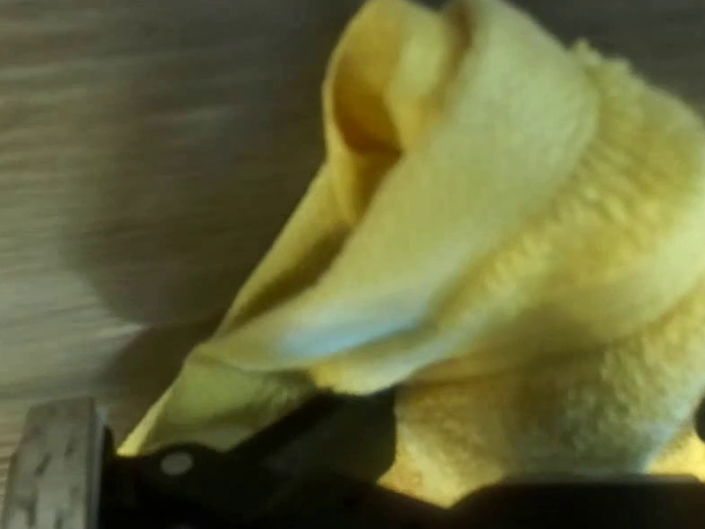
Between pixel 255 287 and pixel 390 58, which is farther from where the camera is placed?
pixel 255 287

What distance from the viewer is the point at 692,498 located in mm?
84

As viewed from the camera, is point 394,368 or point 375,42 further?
point 394,368

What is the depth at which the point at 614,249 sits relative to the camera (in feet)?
0.331

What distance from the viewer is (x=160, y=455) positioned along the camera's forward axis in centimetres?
10.1

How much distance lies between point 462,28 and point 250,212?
4.5 centimetres

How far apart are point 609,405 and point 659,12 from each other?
67 millimetres

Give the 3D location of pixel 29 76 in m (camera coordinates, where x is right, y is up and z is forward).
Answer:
(-0.042, 0.025, 0.091)

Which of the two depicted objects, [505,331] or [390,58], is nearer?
[390,58]

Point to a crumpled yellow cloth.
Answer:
(558,231)

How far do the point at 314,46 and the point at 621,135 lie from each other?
0.048m

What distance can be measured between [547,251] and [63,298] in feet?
0.274

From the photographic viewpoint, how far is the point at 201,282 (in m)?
0.120

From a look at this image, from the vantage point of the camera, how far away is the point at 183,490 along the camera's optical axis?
0.092 meters

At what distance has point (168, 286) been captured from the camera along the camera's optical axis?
12.0 cm

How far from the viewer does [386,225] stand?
0.323ft

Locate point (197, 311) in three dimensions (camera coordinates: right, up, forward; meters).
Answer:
(-0.028, -0.009, 0.125)

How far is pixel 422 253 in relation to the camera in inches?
3.98
